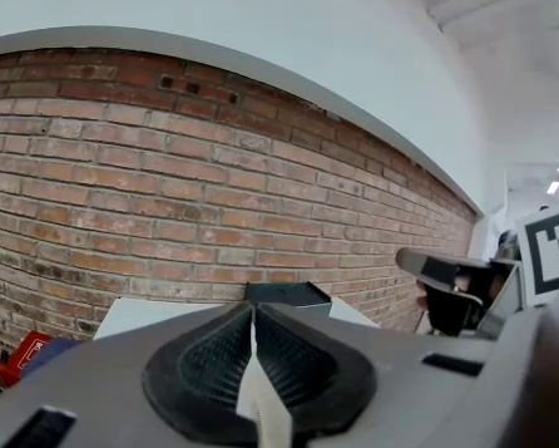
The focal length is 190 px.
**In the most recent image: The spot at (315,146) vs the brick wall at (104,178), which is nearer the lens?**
The brick wall at (104,178).

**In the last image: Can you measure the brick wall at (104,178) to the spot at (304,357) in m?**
0.574 m.

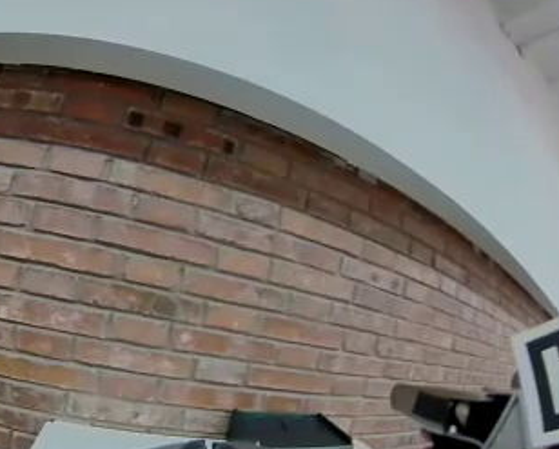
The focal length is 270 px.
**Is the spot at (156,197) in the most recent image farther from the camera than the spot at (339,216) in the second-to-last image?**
No.

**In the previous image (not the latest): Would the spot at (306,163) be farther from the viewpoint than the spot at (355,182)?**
No.

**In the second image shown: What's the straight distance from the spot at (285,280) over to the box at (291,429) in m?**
0.329 m.

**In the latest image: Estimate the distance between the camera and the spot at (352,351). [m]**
0.672 m.

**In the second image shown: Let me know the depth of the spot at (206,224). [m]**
0.543 m.

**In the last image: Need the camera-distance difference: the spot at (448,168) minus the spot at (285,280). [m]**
0.101 m.

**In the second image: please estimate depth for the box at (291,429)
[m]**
0.481 m.

